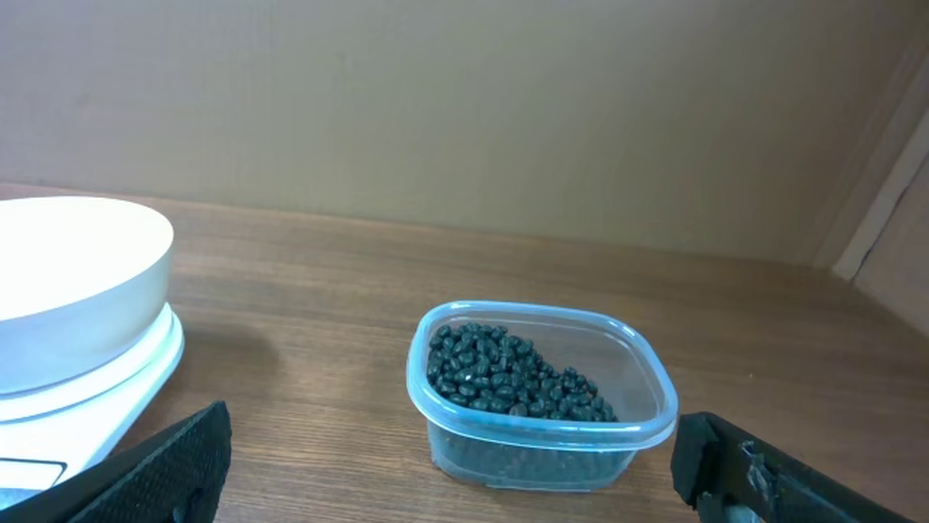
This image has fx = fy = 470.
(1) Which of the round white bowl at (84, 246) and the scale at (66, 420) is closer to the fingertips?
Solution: The scale — that one's closer.
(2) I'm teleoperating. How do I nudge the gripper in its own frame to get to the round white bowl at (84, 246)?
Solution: Go 11.4 inches left, 2.6 inches down and 10.0 inches forward.
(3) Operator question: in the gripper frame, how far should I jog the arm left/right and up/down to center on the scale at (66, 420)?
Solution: The alignment correction needed for the scale at (66, 420) in gripper coordinates is 9.0 inches left and 4.9 inches down.
